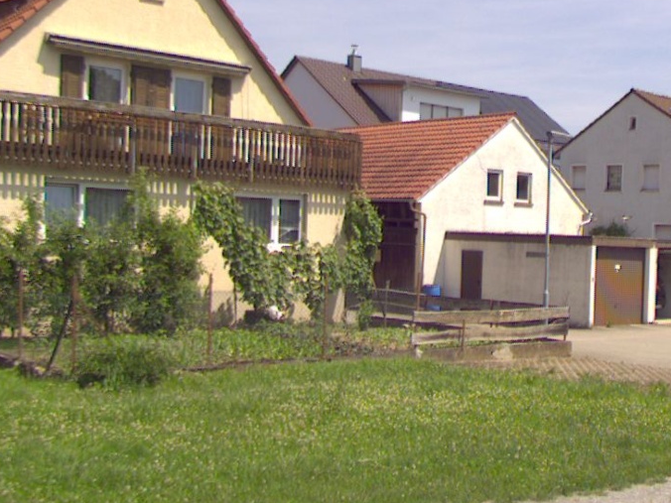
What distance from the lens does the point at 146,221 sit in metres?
19.7

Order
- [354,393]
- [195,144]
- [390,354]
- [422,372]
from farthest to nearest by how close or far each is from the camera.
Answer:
1. [195,144]
2. [390,354]
3. [422,372]
4. [354,393]

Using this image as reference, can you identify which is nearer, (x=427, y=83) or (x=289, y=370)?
(x=289, y=370)

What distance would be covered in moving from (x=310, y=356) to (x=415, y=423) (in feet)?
18.4

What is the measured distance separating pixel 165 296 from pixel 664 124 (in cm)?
3024

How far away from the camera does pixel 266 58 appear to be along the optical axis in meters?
25.1

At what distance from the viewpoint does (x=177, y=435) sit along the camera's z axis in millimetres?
9320

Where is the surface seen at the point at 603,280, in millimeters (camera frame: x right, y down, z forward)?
(7654, 789, 27412)

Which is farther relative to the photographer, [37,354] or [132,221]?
[132,221]

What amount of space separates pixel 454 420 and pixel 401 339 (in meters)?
8.73

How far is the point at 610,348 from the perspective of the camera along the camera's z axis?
20.6 m

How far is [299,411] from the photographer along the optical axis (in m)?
10.2

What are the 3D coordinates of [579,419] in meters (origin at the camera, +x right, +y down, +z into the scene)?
(2.61, 1.72, 10.29)

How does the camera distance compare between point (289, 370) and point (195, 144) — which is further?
point (195, 144)

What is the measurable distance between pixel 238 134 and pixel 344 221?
3.70 metres

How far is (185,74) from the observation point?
79.2ft

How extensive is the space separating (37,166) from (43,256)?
1.71m

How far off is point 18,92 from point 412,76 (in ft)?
117

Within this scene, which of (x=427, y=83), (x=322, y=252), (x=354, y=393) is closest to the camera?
(x=354, y=393)

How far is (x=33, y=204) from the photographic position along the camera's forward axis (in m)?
18.6

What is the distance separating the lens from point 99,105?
2018 centimetres

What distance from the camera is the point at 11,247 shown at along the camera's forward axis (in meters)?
18.1

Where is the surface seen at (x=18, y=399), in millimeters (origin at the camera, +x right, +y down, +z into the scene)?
(-3285, 1497, 10757)
